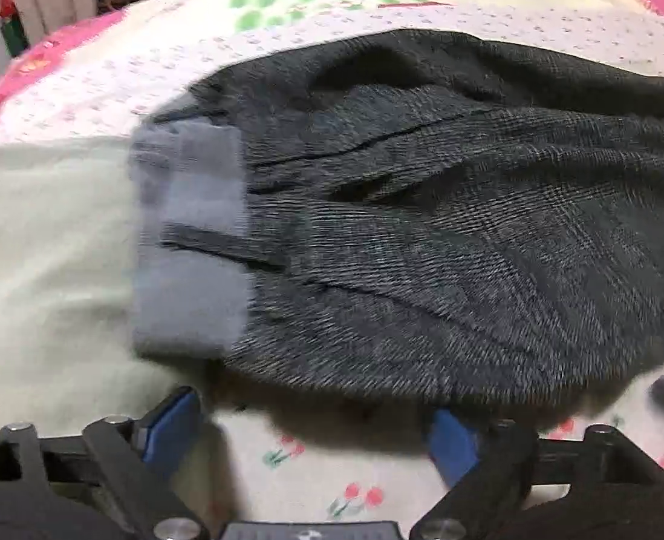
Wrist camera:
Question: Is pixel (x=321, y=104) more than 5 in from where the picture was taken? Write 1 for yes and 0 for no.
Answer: 1

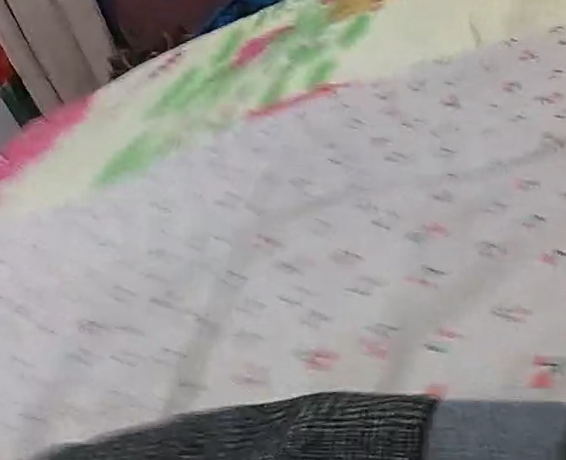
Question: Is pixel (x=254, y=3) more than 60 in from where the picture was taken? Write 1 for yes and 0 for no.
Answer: 1

